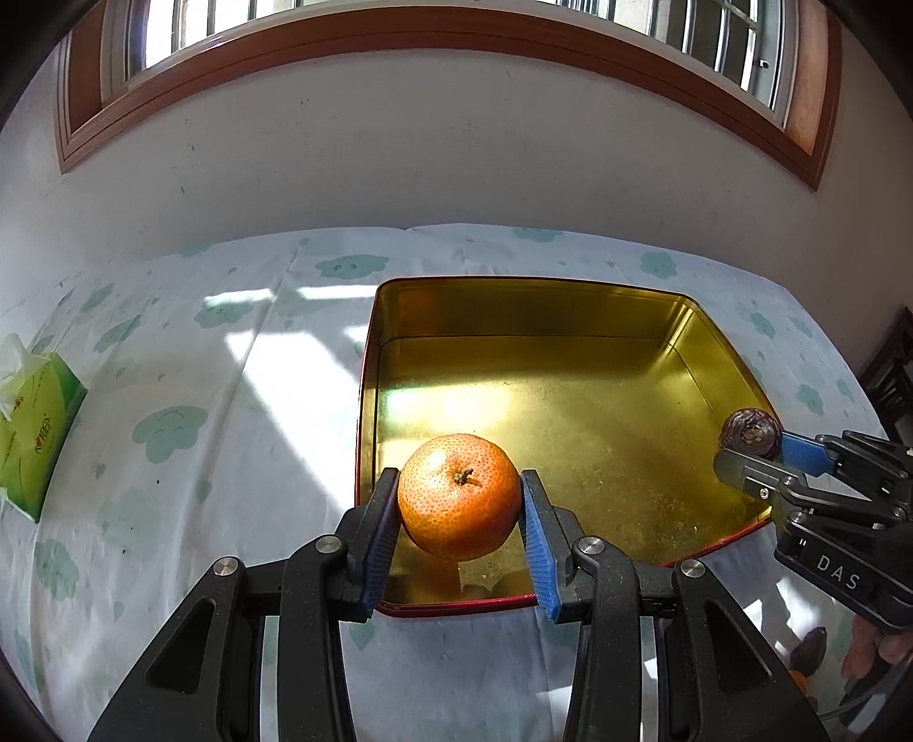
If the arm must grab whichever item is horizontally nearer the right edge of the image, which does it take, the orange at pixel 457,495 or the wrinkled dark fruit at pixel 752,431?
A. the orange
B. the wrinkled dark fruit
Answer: B
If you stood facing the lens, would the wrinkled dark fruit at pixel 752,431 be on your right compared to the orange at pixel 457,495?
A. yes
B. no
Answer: B
